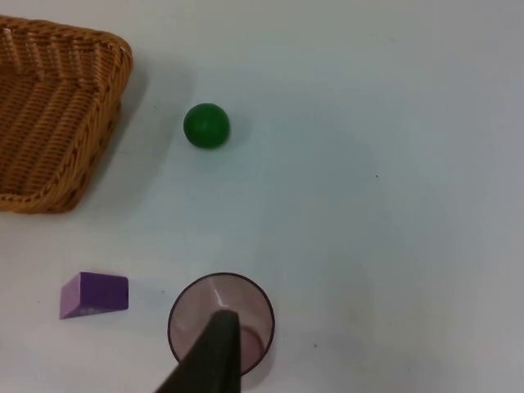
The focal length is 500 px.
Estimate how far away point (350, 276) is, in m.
0.430
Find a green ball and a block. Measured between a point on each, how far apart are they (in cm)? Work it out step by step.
Green ball: pixel (205, 124), depth ≈ 47.1 cm
Block: pixel (94, 293), depth ≈ 41.3 cm
Difference across the image ≈ 17.2 cm
Depth difference = 47.1 - 41.3 = 5.8 cm
Straight-line distance = sqrt(difference across the image^2 + depth difference^2) = sqrt(17.2^2 + 5.8^2) = 18.2 cm
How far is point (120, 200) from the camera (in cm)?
47.9
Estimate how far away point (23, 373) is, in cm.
40.9
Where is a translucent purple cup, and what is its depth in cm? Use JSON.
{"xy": [189, 304], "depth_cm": 34.0}
